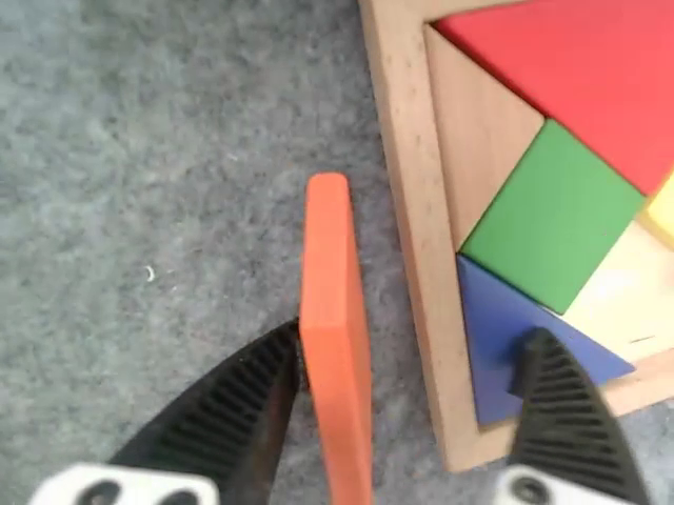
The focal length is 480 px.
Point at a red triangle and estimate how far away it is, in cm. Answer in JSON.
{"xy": [569, 74], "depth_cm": 10.8}
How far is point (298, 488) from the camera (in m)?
0.13
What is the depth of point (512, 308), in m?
0.12
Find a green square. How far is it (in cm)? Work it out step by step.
Position in the image: (553, 216)
Opposite edges: (512, 285), (597, 156)
Apparent span = sqrt((597 - 512)^2 + (285 - 156)^2) = 154 px
Actual span ≈ 3.7 cm
Distance = focal length * actual span / apparent span = 480 * 3.7 / 154 = 11.5 cm
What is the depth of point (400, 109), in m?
0.10
